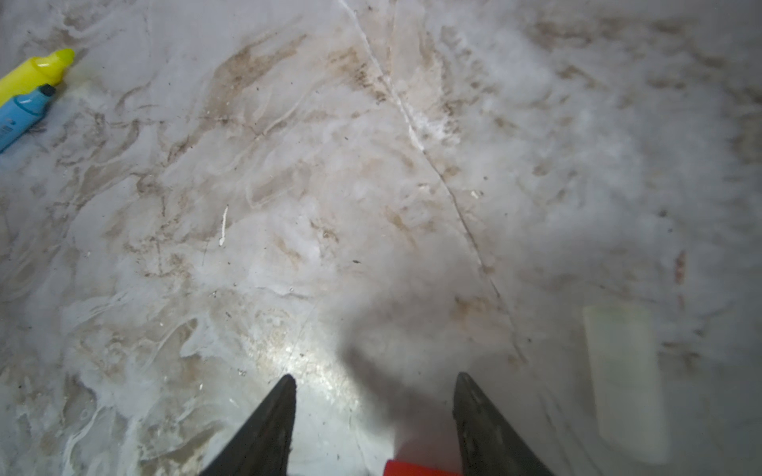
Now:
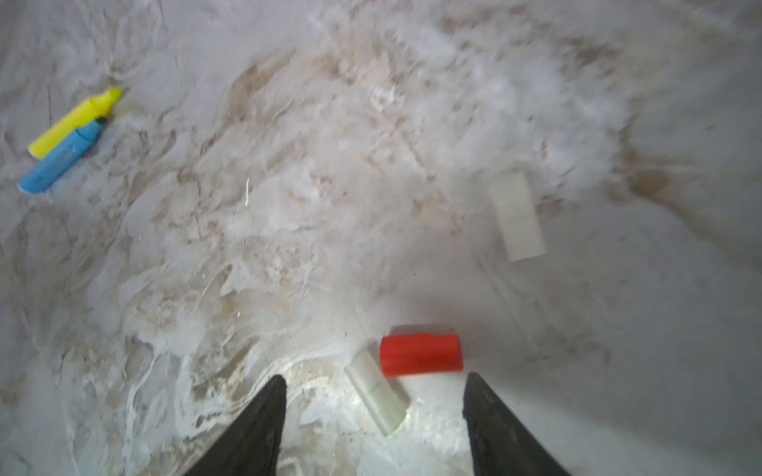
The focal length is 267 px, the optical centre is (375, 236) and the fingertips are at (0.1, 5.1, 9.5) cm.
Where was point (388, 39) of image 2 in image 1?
[445, 42]
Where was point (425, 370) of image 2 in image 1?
out of view
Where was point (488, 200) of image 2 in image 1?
[574, 325]
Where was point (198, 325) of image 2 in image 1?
[151, 385]
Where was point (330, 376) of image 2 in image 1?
out of view
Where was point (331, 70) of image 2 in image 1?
[354, 74]
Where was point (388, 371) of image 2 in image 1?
out of view
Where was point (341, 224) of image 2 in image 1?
[347, 303]
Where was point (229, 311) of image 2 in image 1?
[190, 379]
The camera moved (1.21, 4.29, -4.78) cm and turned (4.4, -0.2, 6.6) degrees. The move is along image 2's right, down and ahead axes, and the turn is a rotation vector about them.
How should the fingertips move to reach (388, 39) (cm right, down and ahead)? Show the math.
Same point in image 1: (445, 42)
Lens distortion: small
Corrected for the turn = (445, 42) rotated by (-4.4, 0.2, -6.6) degrees = (422, 65)
Parallax in x = 422 − 388 = 34 px
Pixels from centre = 422 − 375 = 47 px
Depth = (focal length × move right − pixels from centre × move ahead) ÷ parallax = (267 × 1.21 − 47 × (-4.78)) ÷ 34 = (323.07 − (-224.66)) ÷ 34 = 547.73 ÷ 34 = 16.1 cm
Right of the camera ≈ 0.8 cm
Down from the camera ≈ -11.1 cm
From the fingertips = (right, down, depth) − fingertips = (0.8, -11.1, 16.1) − (0.1, 5.1, 9.5) = (0.7, -16.2, 6.6) cm
Would closing now pinch that exact spot? no
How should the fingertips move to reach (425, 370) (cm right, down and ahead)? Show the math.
Same point in image 1: out of view, so can't triangulate
Depth ≈ 12.8 cm
Right of the camera ≈ 2.4 cm
Down from the camera ≈ 6.0 cm
From the fingertips = (right, down, depth) − fingertips = (2.4, 6.0, 12.8) − (0.1, 5.1, 9.5) = (2.3, 0.9, 3.3) cm
Would closing now pinch that exact spot? no
